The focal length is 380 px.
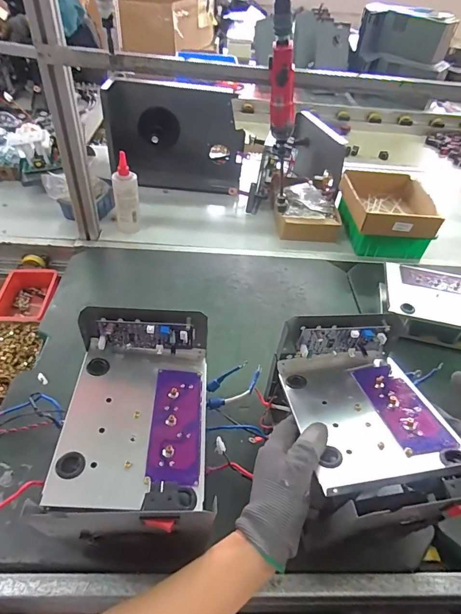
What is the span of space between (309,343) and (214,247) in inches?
18.81

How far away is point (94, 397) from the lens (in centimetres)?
42.6

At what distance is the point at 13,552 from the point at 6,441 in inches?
5.55

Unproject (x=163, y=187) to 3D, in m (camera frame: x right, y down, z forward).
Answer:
(-0.183, -0.327, 1.036)

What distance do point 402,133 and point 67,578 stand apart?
1868 mm

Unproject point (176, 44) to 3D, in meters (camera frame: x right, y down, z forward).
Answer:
(-0.293, -1.436, 2.069)

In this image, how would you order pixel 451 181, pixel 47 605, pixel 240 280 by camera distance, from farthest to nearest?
1. pixel 451 181
2. pixel 240 280
3. pixel 47 605

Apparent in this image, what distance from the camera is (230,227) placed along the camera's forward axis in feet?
3.217

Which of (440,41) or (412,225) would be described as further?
(440,41)

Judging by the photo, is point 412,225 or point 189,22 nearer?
point 412,225

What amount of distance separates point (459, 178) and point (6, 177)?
1.479m

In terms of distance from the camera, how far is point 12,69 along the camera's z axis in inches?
58.46

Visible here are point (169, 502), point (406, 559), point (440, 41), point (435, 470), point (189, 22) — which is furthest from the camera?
point (189, 22)

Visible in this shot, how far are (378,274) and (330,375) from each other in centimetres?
39.1

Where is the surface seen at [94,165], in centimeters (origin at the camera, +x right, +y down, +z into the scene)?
(-39.6, -41.3, 110.6)

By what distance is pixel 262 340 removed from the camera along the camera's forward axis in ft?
2.244

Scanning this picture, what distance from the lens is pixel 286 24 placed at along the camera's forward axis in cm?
53.6

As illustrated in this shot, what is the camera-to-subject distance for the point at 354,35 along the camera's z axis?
5.856ft

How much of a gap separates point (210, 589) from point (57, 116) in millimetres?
741

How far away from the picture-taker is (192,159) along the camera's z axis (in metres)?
1.039

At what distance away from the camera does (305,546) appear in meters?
0.438

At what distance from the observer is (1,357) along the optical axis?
65.2cm

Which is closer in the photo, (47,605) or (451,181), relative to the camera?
(47,605)
